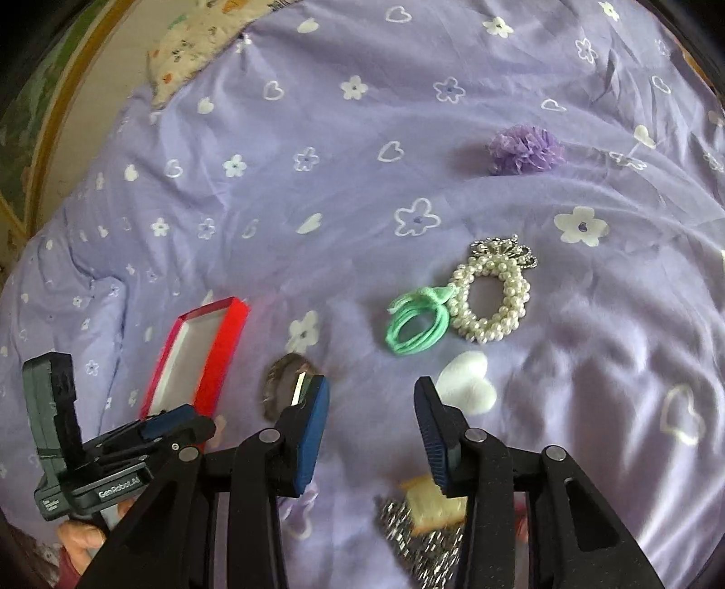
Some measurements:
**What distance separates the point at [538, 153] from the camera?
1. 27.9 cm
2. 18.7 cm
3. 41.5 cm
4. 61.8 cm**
2. 18.7 cm

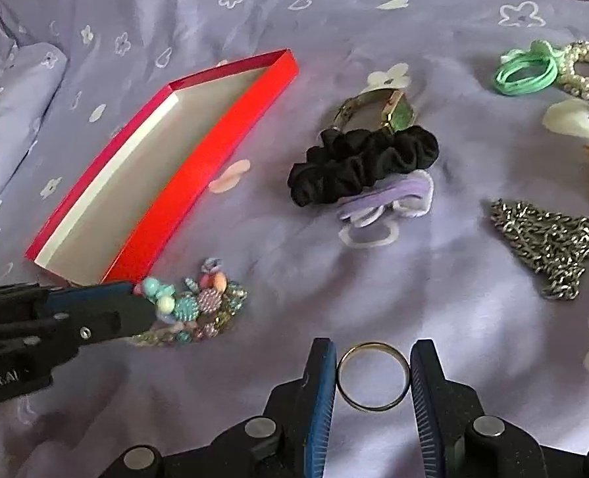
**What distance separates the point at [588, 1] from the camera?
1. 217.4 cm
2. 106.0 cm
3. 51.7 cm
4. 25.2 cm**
4. 25.2 cm

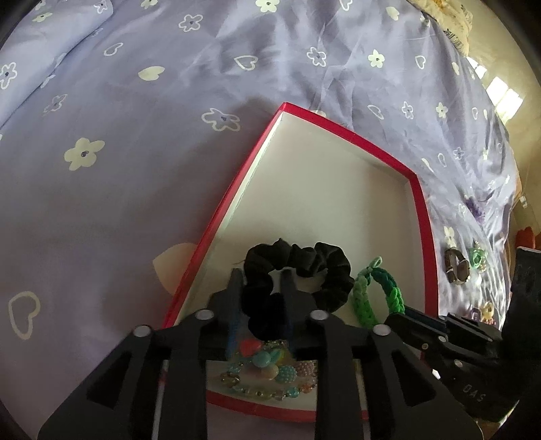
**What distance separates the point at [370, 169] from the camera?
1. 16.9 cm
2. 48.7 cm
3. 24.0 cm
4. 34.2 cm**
3. 24.0 cm

